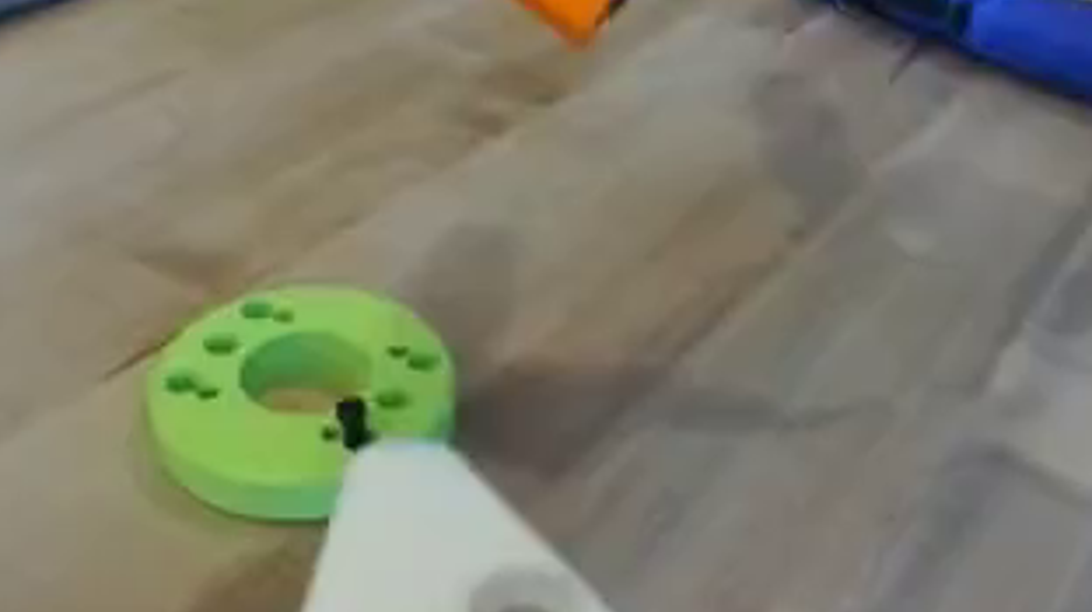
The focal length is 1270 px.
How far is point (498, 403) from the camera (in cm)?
41.1
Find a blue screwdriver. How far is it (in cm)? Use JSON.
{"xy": [1079, 47], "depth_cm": 61.2}
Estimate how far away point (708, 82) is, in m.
0.605
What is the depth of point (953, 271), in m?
0.502
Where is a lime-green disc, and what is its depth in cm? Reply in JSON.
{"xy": [299, 347], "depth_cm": 39.9}
